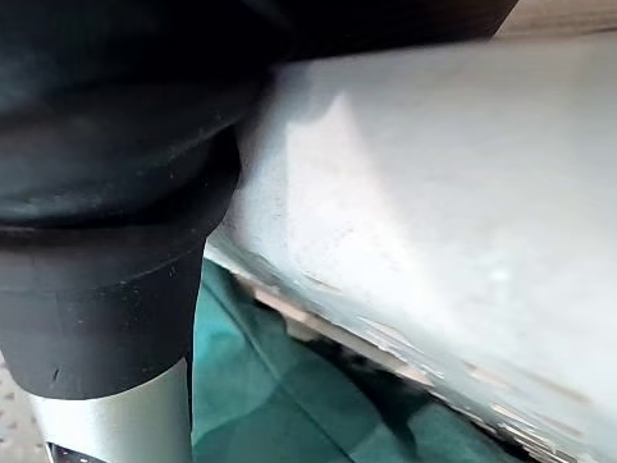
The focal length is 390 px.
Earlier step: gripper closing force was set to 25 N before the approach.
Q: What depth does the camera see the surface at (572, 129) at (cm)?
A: Roughly 4.0 cm.
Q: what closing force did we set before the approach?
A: The closing force was set to 25 N.
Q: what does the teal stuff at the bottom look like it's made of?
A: It looks like fabric, with visible folds and a seam.
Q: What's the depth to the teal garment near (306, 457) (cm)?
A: Approximately 10.5 cm.
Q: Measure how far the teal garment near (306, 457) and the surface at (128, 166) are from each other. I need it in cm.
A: roughly 9.5 cm
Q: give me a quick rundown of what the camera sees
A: A black object with a silver section below it fills the left side, very close to the camera. A pale white surface with a worn, chipped-looking edge takes up much of the right. Teal cloth lies underneath, partly in shadow.
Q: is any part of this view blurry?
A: Yes, parts of it are blurred.
